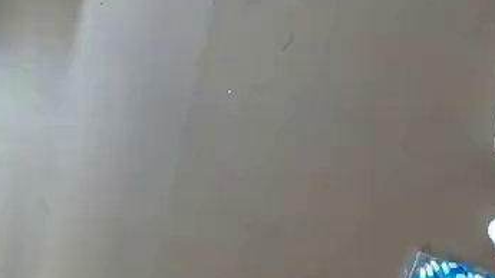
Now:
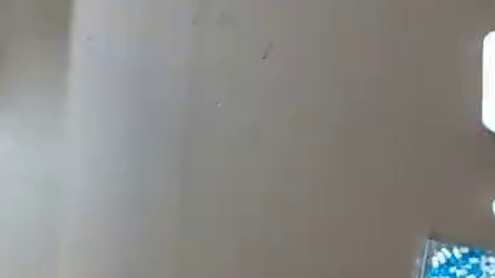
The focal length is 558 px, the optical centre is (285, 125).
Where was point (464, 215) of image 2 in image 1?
[459, 233]
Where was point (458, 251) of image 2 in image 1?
[447, 266]
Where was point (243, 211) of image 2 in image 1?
[239, 199]
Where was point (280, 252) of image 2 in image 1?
[270, 243]
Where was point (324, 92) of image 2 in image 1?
[339, 93]
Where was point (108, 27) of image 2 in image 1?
out of view
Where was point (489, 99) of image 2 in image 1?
out of view
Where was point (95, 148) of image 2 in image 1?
[96, 116]
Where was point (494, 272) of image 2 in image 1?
out of view
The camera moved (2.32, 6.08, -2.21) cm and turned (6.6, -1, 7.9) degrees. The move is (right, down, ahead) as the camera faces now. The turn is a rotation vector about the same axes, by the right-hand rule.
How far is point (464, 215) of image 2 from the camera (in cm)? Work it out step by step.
Same point in image 1: (459, 233)
Lens distortion: small
Corrected for the turn = (459, 233) rotated by (-6.6, 1, -7.9) degrees = (493, 275)
Disparity in y = 275 - 215 = 60 px
Pixels from centre = 275 - 125 = 150 px
Depth = (focal length × move down - pixels from centre × move ahead) / disparity = (558 × 6.08 - 150 × (-2.21)) / 60 = (3392.64 - (-331.5)) / 60 = 3724.14 / 60 = 62.1 cm
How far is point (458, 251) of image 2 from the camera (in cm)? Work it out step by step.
Same point in image 1: (447, 266)
Lens distortion: small
Corrected for the turn = (447, 266) rotated by (-6.6, 1, -7.9) degrees = (487, 312)
Disparity in y = 312 - 251 = 61 px
Pixels from centre = 312 - 125 = 187 px
Depth = (focal length × move down - pixels from centre × move ahead) / disparity = (558 × 6.08 - 187 × (-2.21)) / 61 = (3392.64 - (-413.27)) / 61 = 3805.91 / 61 = 62.4 cm
